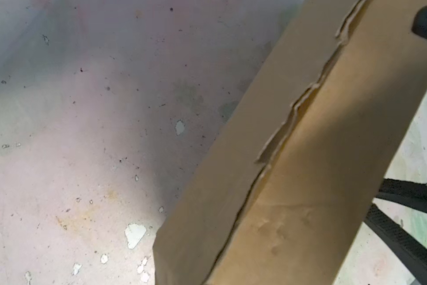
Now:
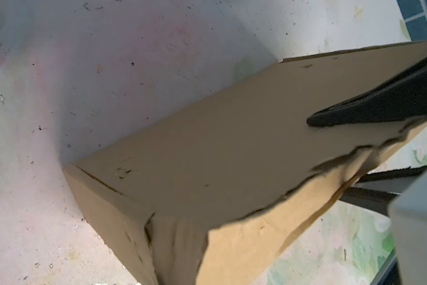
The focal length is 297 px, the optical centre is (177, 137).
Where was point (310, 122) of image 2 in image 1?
moved
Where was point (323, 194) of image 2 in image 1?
moved
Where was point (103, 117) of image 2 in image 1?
[141, 62]
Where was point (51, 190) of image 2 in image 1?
[92, 129]
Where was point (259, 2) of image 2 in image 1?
out of view
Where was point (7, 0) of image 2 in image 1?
out of view
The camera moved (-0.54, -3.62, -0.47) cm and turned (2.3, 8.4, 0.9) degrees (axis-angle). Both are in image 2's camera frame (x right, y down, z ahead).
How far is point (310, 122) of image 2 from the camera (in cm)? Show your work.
Match in image 1: it moved, so can't triangulate
Estimated depth ≈ 16.9 cm
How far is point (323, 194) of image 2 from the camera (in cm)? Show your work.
Match in image 1: it moved, so can't triangulate
Estimated depth ≈ 13.5 cm
